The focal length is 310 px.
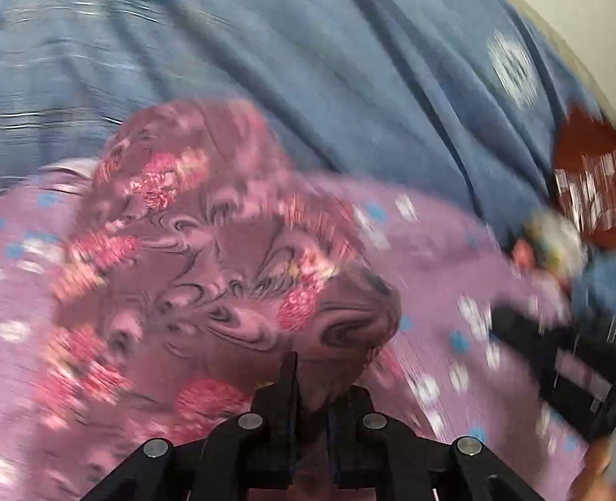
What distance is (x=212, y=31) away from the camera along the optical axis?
0.26 metres

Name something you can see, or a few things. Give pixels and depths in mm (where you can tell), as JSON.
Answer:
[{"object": "dark red packet", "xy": [607, 184]}, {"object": "blue checked quilt", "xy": [307, 54], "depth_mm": 302}]

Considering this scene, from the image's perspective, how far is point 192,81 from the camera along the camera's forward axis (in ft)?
0.92

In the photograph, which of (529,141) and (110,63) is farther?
(529,141)

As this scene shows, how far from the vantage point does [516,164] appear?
16.72 inches

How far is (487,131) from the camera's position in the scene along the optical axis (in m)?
0.39

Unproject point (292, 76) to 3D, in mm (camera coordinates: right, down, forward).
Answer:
(-18, -196, 308)

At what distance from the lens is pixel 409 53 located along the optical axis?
0.30 metres

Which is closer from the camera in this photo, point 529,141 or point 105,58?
point 105,58

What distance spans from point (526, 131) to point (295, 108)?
0.41 m

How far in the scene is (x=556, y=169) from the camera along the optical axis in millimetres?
425

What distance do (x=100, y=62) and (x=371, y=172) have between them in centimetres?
35.3

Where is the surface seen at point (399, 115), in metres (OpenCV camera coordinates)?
(0.114, -0.173, 0.353)

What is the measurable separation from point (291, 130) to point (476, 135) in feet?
0.91

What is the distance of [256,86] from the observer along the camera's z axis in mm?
302

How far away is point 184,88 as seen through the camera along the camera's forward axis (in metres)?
0.28

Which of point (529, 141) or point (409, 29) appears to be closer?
point (409, 29)

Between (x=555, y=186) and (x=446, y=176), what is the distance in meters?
0.27
